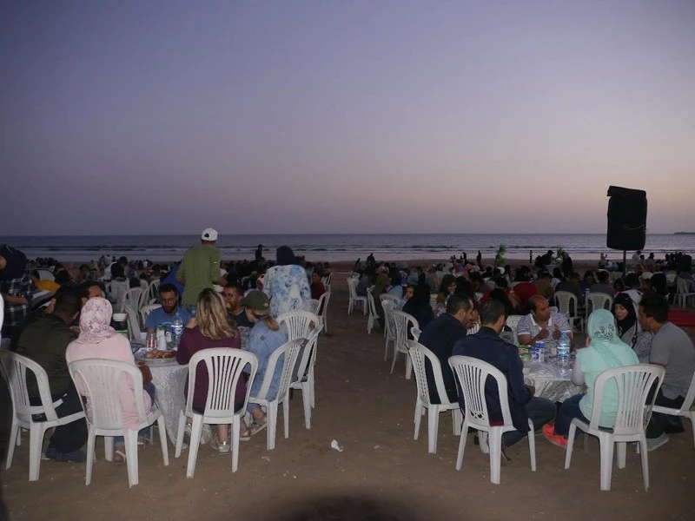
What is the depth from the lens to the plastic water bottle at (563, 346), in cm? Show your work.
Opposite edges: (563, 331), (563, 366)
Physical size across the view ≈ 29.3 cm
Size in the image = 366 - 331 = 35 px
Focal length ≈ 520 px
Depth = focal length × physical size / size in the image = 520 × 29.3 / 35 = 435.3 cm
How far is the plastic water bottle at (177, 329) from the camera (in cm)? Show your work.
Opposite edges: (178, 312), (174, 350)
Physical size across the view ≈ 34.9 cm
Size in the image = √((178 - 174)² + (350 - 312)²) = 38 px
Depth = focal length × physical size / size in the image = 520 × 34.9 / 38 = 477.6 cm
